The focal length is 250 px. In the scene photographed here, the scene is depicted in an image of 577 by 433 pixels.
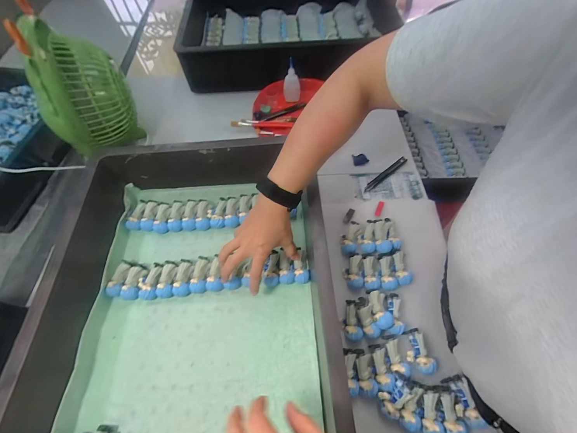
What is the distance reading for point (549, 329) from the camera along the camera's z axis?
180mm

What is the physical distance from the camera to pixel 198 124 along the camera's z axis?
2.256 ft

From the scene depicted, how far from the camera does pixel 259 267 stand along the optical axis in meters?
0.379

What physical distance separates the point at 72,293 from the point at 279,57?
25.30 inches

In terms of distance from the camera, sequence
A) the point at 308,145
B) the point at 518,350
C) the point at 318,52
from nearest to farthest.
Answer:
the point at 518,350
the point at 308,145
the point at 318,52

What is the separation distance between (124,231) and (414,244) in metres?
0.570

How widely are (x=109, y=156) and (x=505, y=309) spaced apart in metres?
0.588

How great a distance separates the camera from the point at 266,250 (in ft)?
1.235

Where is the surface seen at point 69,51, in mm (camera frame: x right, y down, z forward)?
(-394, -296, 458)

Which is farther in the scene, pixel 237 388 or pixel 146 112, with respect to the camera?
pixel 146 112

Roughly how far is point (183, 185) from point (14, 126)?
1.454 ft

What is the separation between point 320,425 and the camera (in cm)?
35.4

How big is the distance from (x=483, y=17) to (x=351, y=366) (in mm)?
416

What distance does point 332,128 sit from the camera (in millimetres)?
313

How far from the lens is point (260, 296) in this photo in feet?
1.461

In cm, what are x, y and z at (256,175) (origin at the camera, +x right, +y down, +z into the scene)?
(-6.8, -8.7, 53.7)

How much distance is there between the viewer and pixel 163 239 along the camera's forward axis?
502mm

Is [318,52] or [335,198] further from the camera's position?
[318,52]

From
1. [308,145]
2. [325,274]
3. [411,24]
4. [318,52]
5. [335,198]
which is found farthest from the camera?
[318,52]

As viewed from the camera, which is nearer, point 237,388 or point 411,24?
point 411,24

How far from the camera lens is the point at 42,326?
1.105ft

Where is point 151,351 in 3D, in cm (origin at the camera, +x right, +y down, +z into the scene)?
(-22.0, 21.8, 41.0)

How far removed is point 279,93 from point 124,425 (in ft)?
2.404
